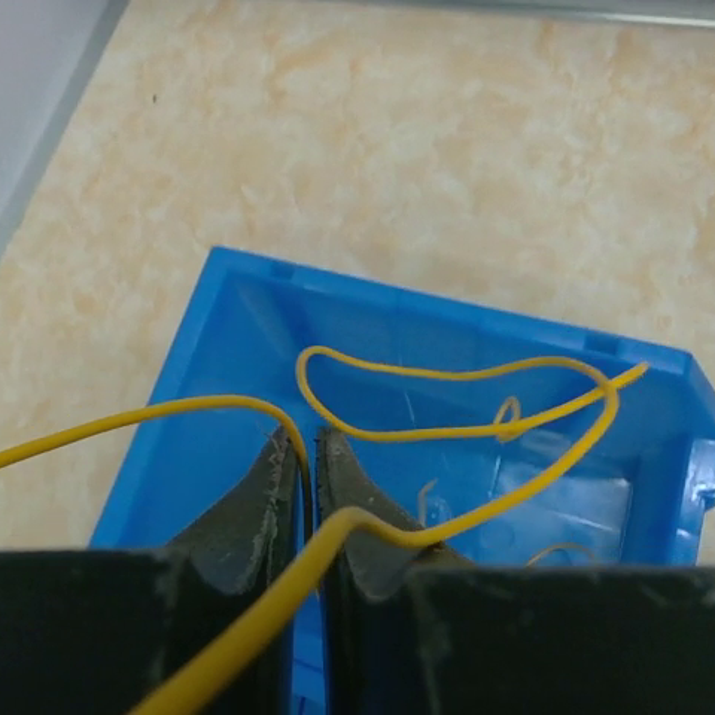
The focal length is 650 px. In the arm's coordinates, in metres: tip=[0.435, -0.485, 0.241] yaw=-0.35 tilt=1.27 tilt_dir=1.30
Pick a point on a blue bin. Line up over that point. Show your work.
Blue bin: at (627, 505)
Spot straight below the gripper: (406, 545)
Offset right in the image ≈ 0.114 m
Offset up in the image ≈ 0.017 m
Image right, in the arm's axes = (cos(yaw), sin(yaw)) = (cos(-0.35), sin(-0.35)) = (0.939, -0.343)
Image up, in the arm's axes = (-sin(yaw), cos(yaw)) = (0.343, 0.939)
Move = offset right × image right + offset up × image up = 0.114 × (0.939, -0.343) + 0.017 × (0.343, 0.939) = (0.113, -0.023) m
New position = tip + move = (0.435, -0.485) + (0.113, -0.023) = (0.548, -0.508) m
Length of the move = √(0.113² + (-0.023)²) = 0.115 m
Lined up before moving (within 0.02 m)? 0.115 ≥ 0.02, so no
